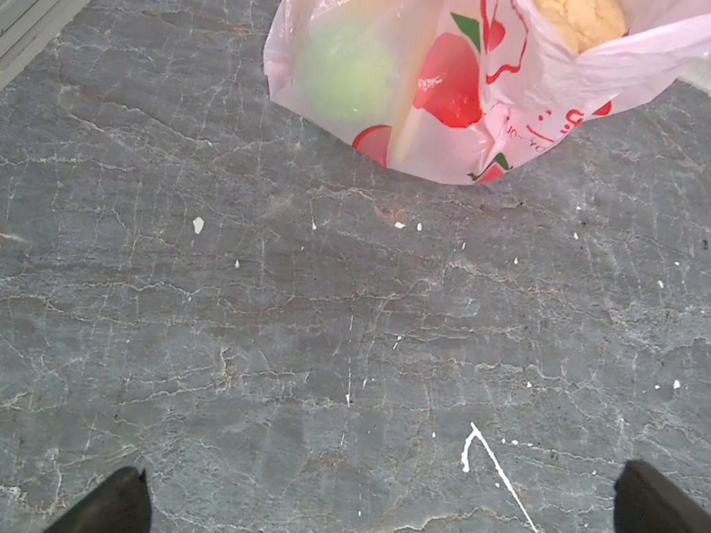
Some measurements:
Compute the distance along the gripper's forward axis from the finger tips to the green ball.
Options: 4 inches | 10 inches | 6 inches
10 inches
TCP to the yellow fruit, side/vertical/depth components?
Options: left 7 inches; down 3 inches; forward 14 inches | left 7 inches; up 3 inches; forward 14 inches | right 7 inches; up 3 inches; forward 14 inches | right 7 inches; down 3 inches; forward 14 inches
right 7 inches; up 3 inches; forward 14 inches
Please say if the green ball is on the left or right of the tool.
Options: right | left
left
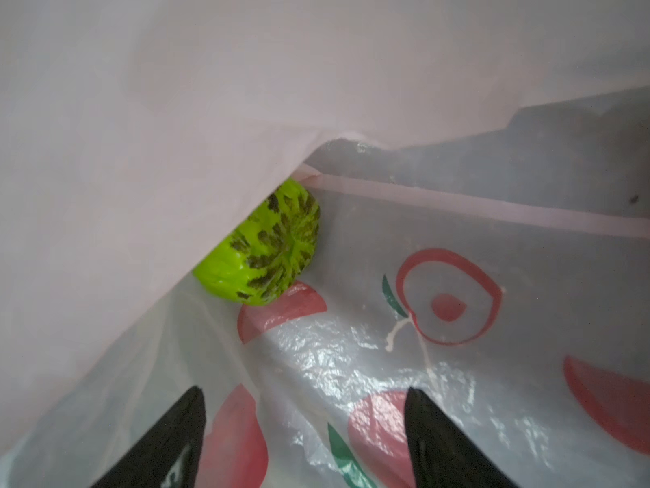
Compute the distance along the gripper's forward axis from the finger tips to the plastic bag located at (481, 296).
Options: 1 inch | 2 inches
2 inches
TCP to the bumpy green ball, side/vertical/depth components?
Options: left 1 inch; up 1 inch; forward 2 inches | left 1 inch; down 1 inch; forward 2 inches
left 1 inch; up 1 inch; forward 2 inches
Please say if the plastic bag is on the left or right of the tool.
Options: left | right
right
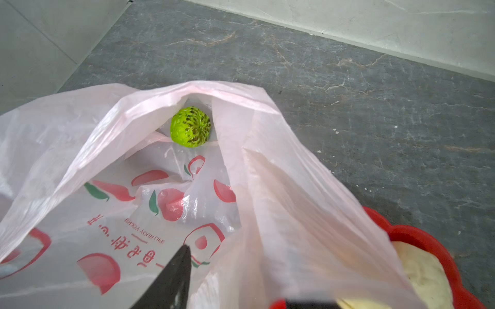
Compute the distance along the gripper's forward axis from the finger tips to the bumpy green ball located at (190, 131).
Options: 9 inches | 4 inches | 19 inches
9 inches
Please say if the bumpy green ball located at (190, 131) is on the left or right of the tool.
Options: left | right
left
